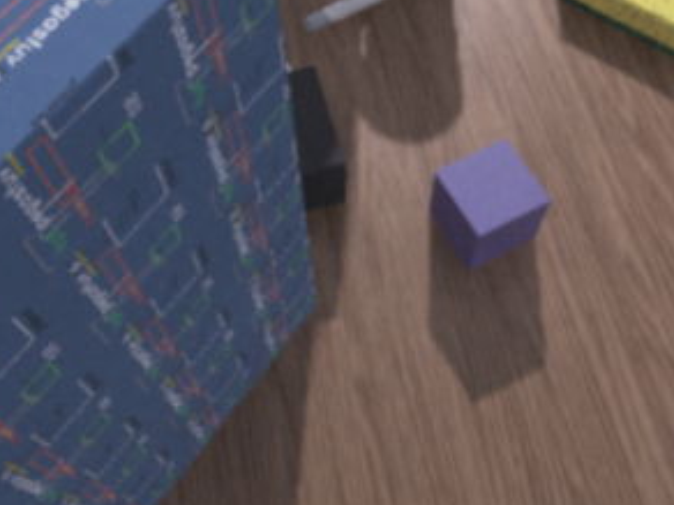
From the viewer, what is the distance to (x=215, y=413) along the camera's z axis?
44.2 centimetres

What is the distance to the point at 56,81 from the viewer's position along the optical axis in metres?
0.20

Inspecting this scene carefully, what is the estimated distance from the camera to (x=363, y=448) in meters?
0.46

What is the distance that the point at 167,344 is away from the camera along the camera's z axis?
1.101ft

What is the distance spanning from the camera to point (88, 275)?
0.25 m

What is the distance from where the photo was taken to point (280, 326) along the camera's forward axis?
1.487ft
